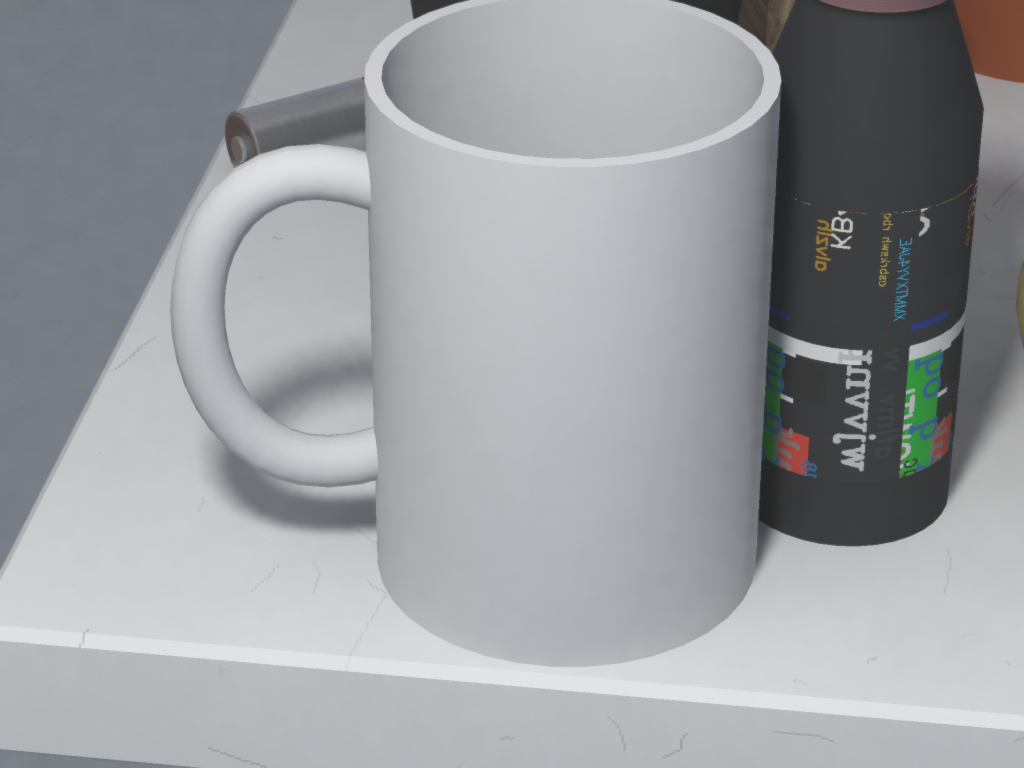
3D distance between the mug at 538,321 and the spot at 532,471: 31 mm.
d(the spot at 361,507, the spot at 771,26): 184 mm.
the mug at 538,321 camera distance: 507 mm.
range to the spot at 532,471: 523 mm.
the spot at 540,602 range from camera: 537 mm.
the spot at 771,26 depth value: 704 mm.
